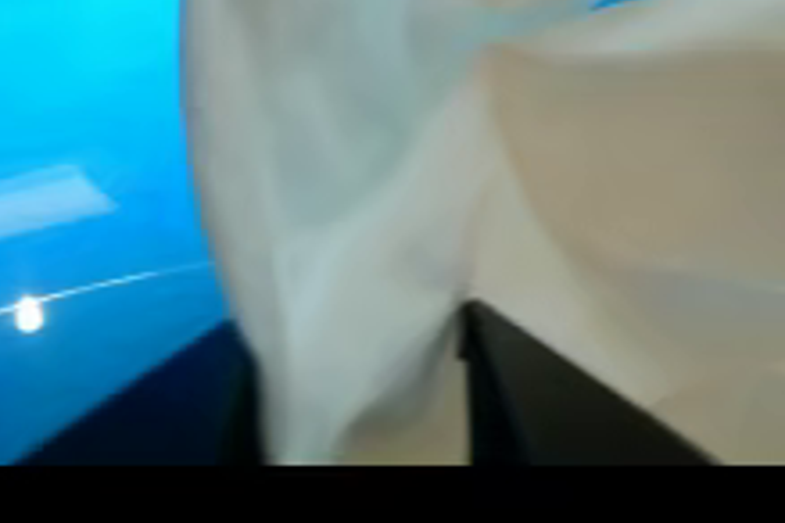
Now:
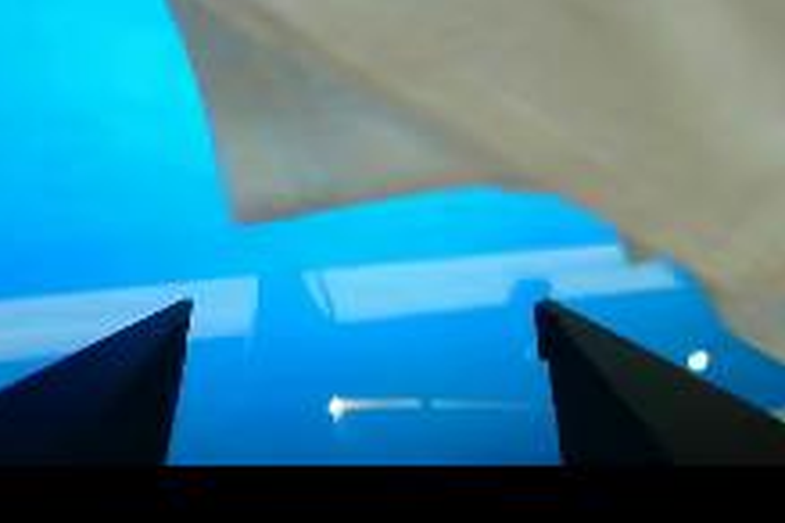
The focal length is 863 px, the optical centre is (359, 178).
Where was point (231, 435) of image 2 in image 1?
out of view
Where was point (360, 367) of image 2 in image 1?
out of view
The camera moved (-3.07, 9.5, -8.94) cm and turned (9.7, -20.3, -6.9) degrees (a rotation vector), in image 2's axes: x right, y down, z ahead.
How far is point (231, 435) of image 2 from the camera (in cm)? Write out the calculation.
Match in image 1: out of view, so can't triangulate
Depth: about 32.9 cm
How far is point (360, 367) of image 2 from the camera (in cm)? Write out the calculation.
Match in image 1: out of view, so can't triangulate
Depth: about 32.5 cm
